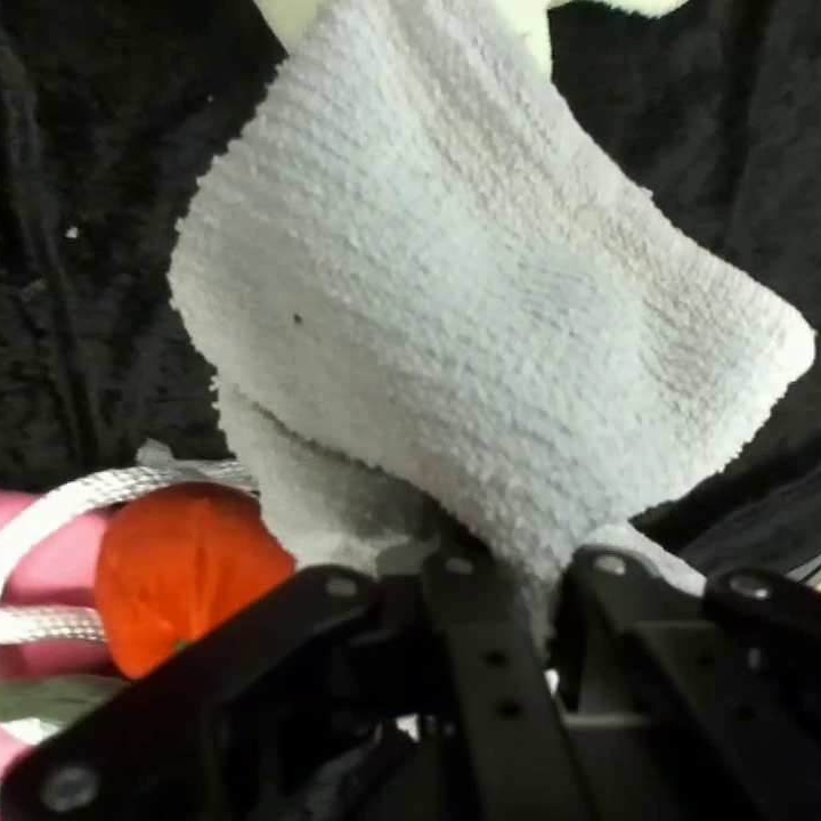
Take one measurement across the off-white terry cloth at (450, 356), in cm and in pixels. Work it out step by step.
Actual size ≈ 9.1 cm
Edge pixels: (273, 532), (630, 180)
Apparent size = √((630 - 273)² + (532 - 180)²) = 501 px
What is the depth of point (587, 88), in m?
0.317
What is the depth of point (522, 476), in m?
0.133
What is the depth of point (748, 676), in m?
0.095
